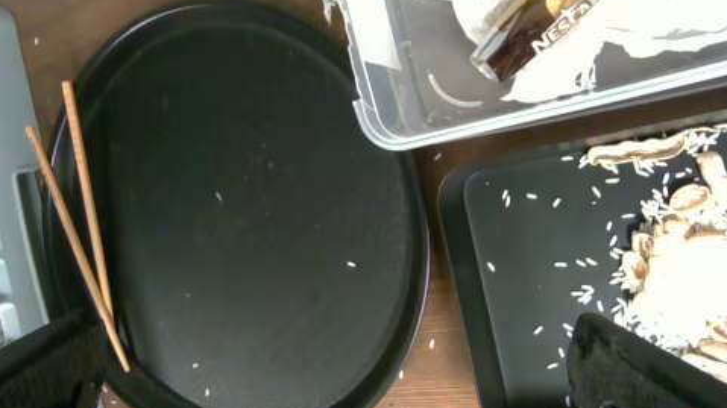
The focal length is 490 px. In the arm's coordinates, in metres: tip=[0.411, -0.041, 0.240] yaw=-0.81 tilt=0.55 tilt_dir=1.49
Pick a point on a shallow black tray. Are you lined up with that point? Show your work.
Shallow black tray: at (525, 235)
Going straight down, the gripper lands at: (478, 201)
Gap right in the picture: about 0.029 m
Gap up in the picture: about -0.020 m
Picture right, in the arm's axes = (cos(yaw), sin(yaw)) = (cos(-0.81), sin(-0.81)) = (0.689, -0.724)
Picture up, in the arm's axes = (-sin(yaw), cos(yaw)) = (0.724, 0.689)
Move = gap right * picture right + gap up * picture up = 0.029 * (0.689, -0.724) + (-0.020) * (0.724, 0.689) = (0.006, -0.035) m
New position = tip + move = (0.411, -0.041) + (0.006, -0.035) = (0.417, -0.076) m
Length of the move = sqrt(0.006^2 + (-0.035)^2) = 0.036 m
Lined up (within 0.02 m)? 0.036 >= 0.02, so no
